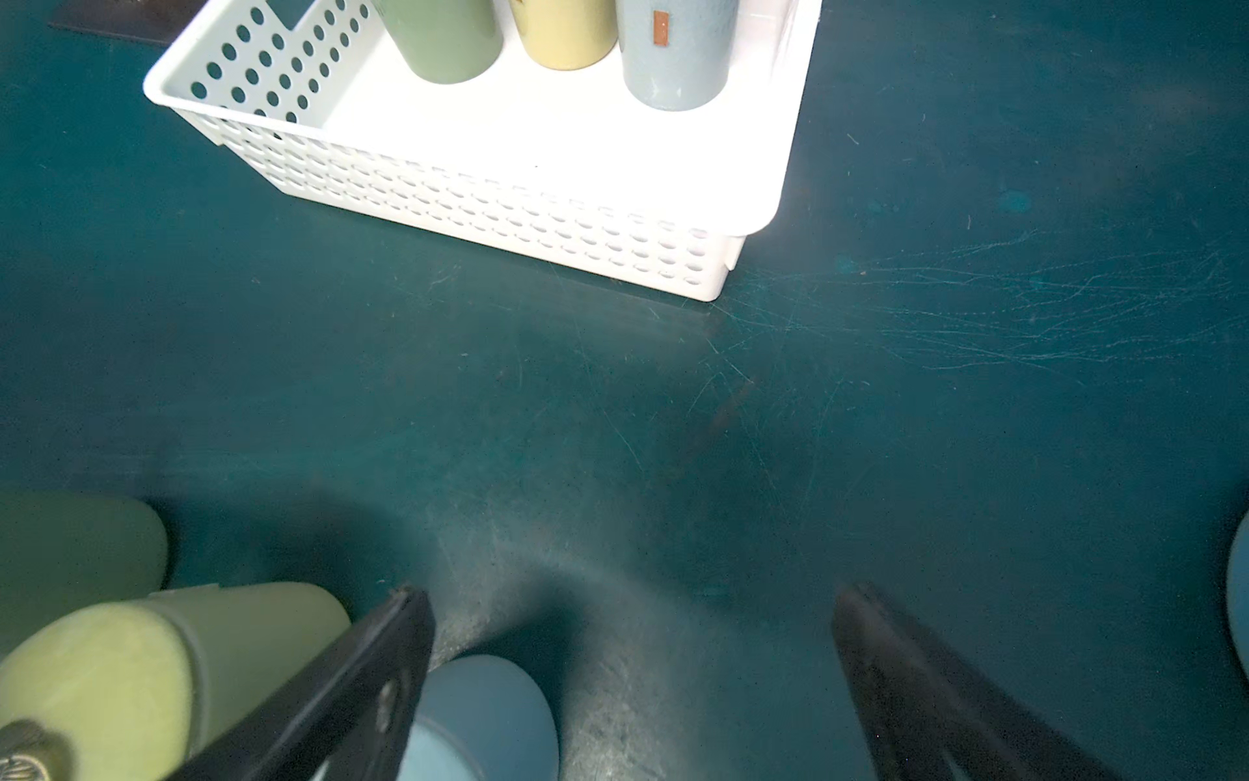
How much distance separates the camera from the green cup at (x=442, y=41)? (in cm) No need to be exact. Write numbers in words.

thirty-one centimetres

